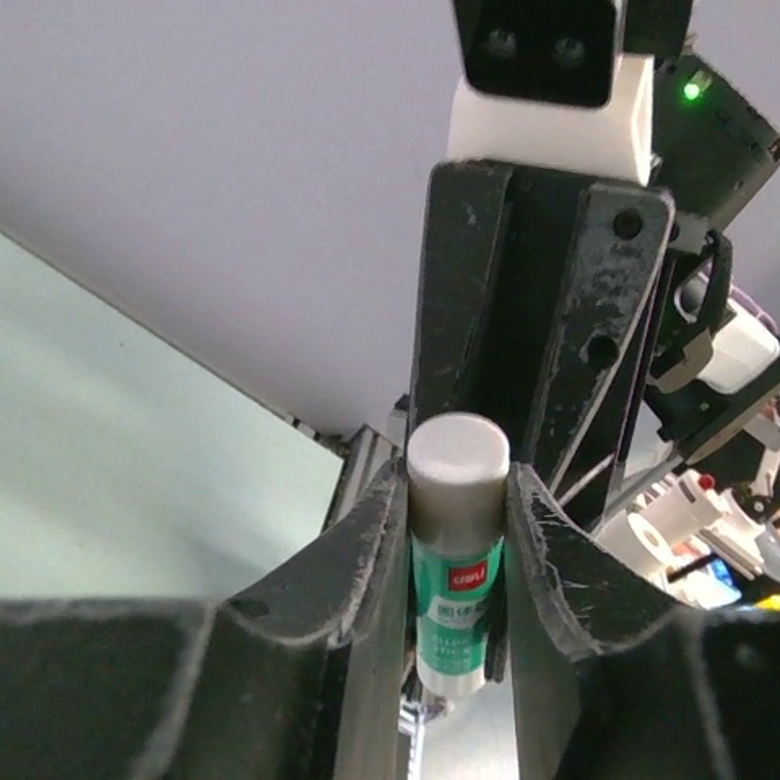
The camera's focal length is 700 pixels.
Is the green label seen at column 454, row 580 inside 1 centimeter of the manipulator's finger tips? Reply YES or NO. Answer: NO
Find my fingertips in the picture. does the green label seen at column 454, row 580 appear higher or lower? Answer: lower
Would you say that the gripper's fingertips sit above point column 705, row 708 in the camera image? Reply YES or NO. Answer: YES
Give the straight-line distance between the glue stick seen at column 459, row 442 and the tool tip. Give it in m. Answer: 0.017 meters
